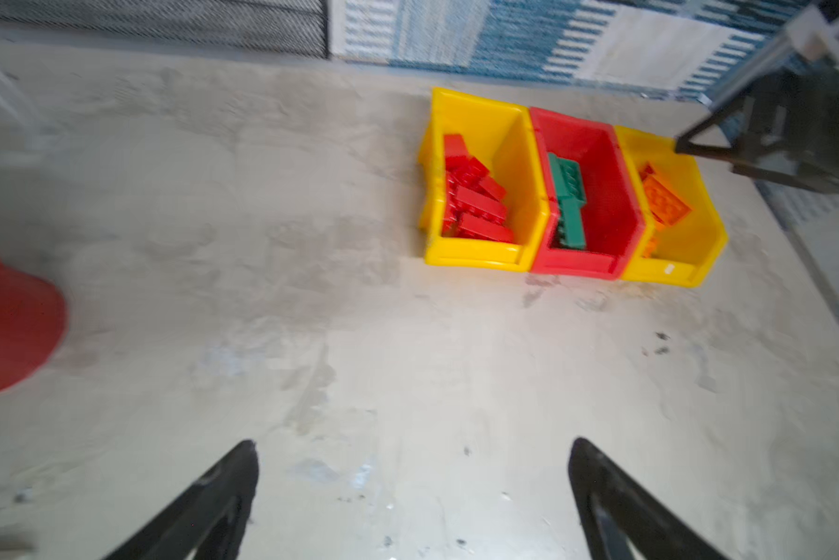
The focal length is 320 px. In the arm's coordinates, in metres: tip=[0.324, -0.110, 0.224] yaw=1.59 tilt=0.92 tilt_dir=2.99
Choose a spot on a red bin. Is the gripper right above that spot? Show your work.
Red bin: at (578, 139)
Spot straight below the gripper: (357, 438)
Offset right in the picture ≈ 0.255 m
Offset up in the picture ≈ 0.320 m
Picture right, in the arm's axes = (cos(yaw), sin(yaw)) = (cos(1.59), sin(1.59)) = (-0.019, 1.000)
Picture up, in the arm's axes = (-sin(yaw), cos(yaw)) = (-1.000, -0.019)
Move = offset right × picture right + offset up × picture up = 0.255 × (-0.019, 1.000) + 0.320 × (-1.000, -0.019) = (-0.325, 0.249) m
Goal = tip + move = (0.324, -0.110) + (-0.325, 0.249) = (-0.001, 0.139) m
Length of the move = √((-0.325)² + 0.249²) = 0.409 m
Lined up (within 0.02 m)? 0.409 ≥ 0.02, so no
